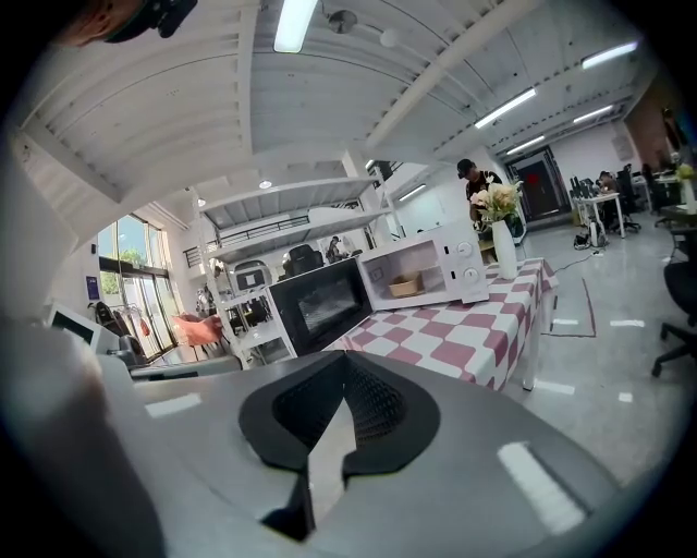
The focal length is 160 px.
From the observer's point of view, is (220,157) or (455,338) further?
(220,157)

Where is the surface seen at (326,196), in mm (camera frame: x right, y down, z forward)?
(-255, -952, 1912)

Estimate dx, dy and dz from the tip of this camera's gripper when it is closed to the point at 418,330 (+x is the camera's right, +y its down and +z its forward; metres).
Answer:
(0.206, 0.104, 0.315)

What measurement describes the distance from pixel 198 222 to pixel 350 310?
1443 millimetres

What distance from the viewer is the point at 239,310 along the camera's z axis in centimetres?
159.8

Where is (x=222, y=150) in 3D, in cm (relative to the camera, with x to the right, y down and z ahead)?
(-157.5, -156.1, 149.7)

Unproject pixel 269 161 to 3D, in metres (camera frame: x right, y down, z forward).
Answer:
(-1.022, -1.482, 1.815)

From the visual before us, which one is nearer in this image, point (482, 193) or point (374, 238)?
point (482, 193)

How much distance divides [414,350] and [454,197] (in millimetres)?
4756

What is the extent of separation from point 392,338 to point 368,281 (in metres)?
0.265

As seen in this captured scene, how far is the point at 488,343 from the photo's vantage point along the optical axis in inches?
10.02

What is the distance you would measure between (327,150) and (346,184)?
985mm

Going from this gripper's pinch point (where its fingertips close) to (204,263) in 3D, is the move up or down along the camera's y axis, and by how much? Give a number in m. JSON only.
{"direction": "up", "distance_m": 0.138}

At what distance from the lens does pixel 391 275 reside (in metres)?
0.844

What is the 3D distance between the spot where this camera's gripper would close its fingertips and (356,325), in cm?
49.0

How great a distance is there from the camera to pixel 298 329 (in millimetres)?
444

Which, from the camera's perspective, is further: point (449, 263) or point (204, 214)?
point (204, 214)

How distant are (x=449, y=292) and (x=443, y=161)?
4.687 m

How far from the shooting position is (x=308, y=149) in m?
2.029

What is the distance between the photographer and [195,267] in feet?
17.349

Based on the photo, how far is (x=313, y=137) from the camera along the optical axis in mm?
2014

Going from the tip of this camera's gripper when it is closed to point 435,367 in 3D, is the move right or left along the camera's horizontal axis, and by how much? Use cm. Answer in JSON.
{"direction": "right", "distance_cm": 17.5}

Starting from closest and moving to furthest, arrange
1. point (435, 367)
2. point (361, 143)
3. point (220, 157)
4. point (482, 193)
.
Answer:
point (435, 367), point (482, 193), point (220, 157), point (361, 143)

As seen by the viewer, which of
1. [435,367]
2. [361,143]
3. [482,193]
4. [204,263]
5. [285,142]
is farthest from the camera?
[361,143]

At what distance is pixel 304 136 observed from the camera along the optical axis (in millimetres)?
1921

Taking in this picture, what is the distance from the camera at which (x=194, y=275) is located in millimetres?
5221

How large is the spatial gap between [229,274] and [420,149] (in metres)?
4.337
